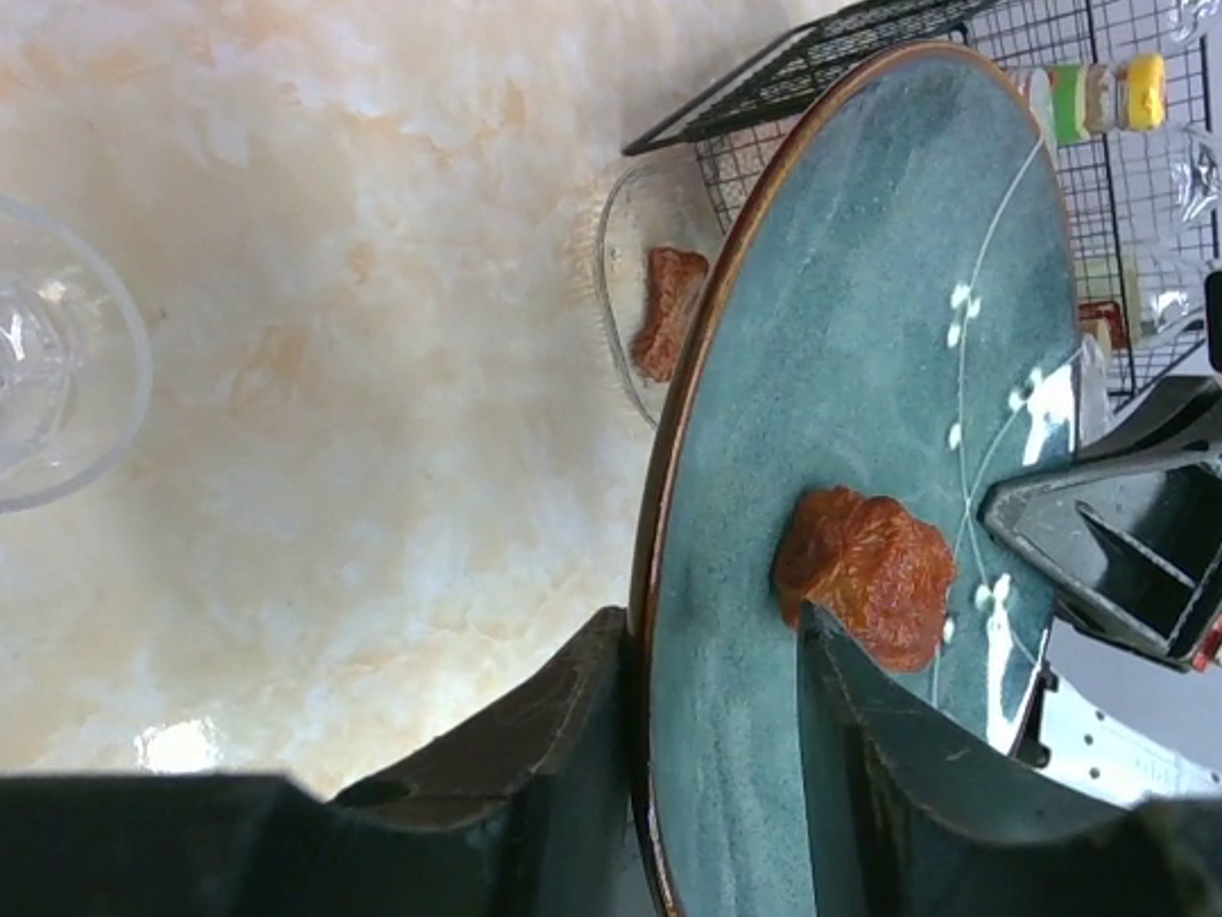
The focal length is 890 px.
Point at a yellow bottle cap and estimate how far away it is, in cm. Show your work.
Position in the image: (1148, 69)
Opposite edges: (1147, 55), (1147, 130)
Size in pixels = 130 − 55 = 75 px
Real size ≈ 3.3 cm
Distance = focal length × real size / size in pixels = 890 × 3.3 / 75 = 39.2 cm
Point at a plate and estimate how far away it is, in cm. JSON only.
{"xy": [883, 347], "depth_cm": 20.4}
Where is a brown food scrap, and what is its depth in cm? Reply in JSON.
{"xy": [858, 555], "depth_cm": 17.9}
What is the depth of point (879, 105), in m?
0.167
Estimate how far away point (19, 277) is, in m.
0.234
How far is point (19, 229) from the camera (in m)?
0.234
